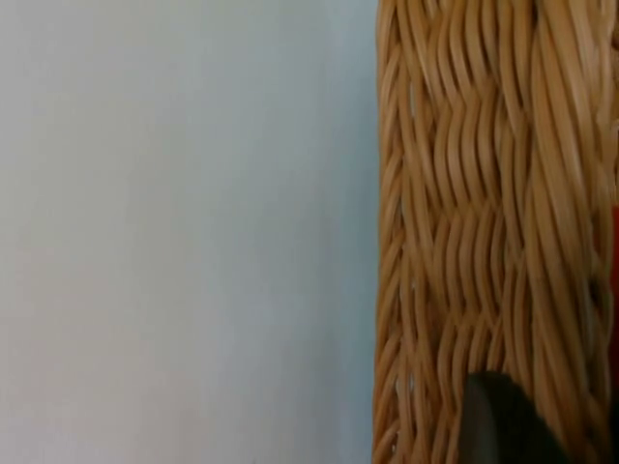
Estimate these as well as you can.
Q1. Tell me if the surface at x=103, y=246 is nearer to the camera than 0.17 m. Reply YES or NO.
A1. NO

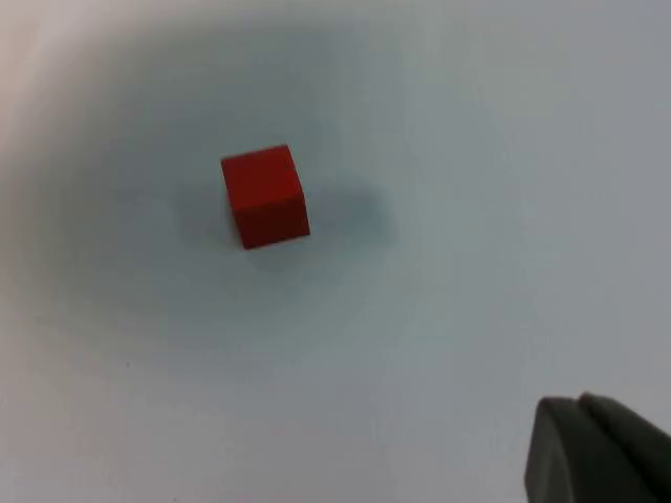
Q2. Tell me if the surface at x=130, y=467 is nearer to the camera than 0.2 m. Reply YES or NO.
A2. NO

